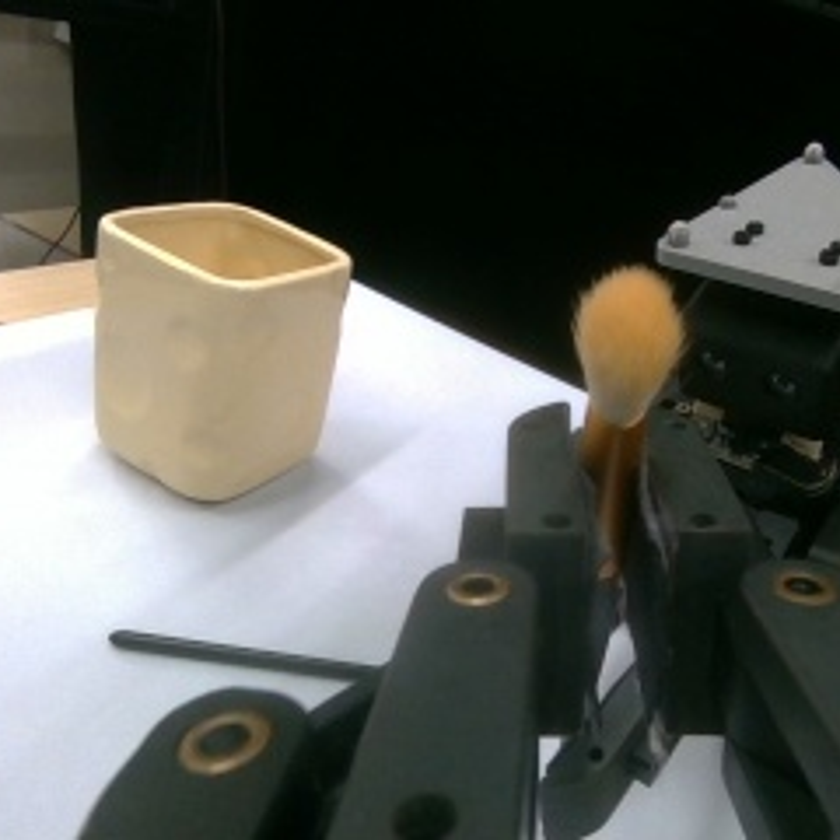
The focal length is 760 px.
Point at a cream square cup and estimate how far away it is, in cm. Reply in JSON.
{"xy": [222, 288], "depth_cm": 28.4}
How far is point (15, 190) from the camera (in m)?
1.438
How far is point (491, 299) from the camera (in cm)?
119.6
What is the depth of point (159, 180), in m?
1.239
